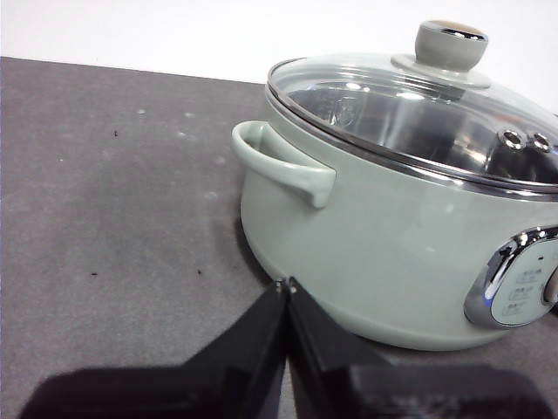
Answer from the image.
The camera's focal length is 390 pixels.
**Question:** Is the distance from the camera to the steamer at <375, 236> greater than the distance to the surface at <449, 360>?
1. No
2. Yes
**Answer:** 1

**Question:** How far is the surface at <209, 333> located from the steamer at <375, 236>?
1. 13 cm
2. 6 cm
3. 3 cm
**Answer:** 1

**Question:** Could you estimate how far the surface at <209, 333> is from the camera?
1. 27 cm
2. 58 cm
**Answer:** 1

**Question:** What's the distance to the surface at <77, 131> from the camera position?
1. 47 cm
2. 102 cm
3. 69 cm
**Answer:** 1

